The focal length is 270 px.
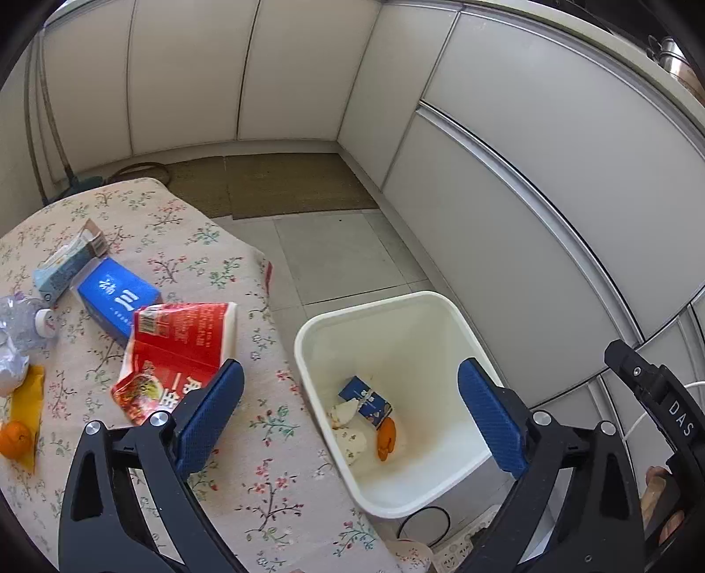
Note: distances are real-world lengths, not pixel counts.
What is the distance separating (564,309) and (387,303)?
0.341 meters

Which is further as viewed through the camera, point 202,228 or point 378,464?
point 378,464

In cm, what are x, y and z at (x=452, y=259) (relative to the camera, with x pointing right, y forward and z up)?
(23.7, 61.1, 6.8)

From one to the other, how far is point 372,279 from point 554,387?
0.511 metres

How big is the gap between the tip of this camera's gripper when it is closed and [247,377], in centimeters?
14.2

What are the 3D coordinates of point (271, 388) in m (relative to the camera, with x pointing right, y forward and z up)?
(-0.073, 0.226, -0.090)

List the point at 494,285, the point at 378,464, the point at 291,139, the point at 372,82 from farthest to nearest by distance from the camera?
the point at 291,139
the point at 372,82
the point at 494,285
the point at 378,464

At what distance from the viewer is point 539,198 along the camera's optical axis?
1.243 ft

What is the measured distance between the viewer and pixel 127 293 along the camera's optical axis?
0.630 ft

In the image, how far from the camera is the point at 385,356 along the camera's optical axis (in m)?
0.428

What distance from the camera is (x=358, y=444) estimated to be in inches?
16.32

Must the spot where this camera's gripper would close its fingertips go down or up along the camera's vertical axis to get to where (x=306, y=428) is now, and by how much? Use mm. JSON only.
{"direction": "down", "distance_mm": 88}

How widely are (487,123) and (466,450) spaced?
22.93 inches

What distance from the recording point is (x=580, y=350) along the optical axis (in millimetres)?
347

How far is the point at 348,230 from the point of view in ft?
2.607

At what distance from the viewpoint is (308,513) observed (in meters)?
0.166

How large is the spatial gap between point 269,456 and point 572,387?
0.515 m

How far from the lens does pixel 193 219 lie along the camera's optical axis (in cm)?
33.4

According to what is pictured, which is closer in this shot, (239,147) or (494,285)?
(494,285)

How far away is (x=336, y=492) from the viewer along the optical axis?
0.184 m

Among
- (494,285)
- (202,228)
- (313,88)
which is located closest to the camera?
(202,228)

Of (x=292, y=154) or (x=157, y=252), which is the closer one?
(x=157, y=252)

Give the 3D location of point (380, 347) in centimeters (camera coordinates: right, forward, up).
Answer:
(4.1, 38.5, -8.5)

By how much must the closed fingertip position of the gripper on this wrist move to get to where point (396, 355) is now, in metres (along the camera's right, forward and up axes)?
(0.073, 0.304, -0.075)

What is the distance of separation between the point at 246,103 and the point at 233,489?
0.994 metres

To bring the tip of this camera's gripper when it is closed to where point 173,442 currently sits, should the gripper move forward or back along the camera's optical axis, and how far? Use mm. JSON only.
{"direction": "back", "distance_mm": 73}

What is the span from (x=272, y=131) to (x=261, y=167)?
14.4 centimetres
